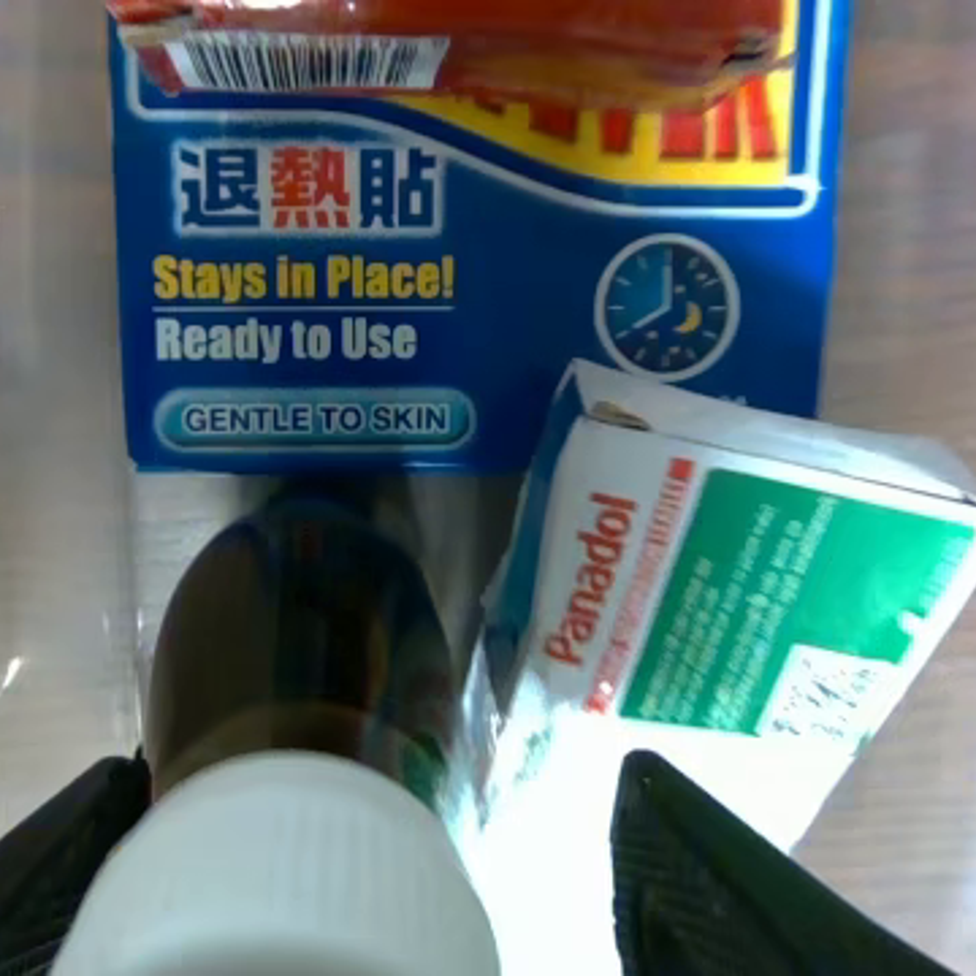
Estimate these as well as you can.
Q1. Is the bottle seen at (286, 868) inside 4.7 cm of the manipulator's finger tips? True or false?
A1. True.

